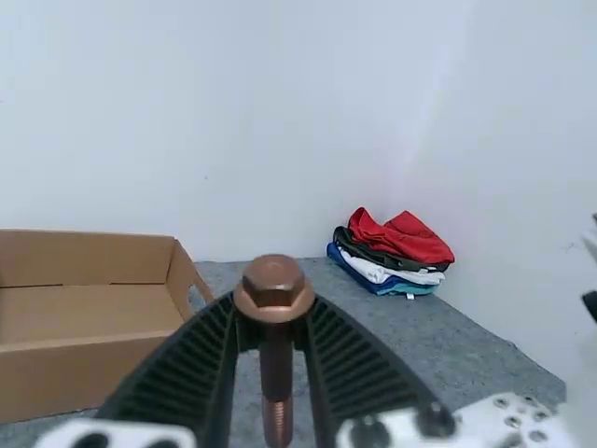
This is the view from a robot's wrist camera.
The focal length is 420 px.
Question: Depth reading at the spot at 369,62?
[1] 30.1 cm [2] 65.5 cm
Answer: 2

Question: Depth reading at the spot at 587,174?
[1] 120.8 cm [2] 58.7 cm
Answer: 2

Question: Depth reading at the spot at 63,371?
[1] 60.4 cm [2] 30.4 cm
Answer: 2

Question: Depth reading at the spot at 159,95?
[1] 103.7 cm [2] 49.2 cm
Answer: 2

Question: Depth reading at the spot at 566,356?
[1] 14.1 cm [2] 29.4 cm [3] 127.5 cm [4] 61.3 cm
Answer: 4

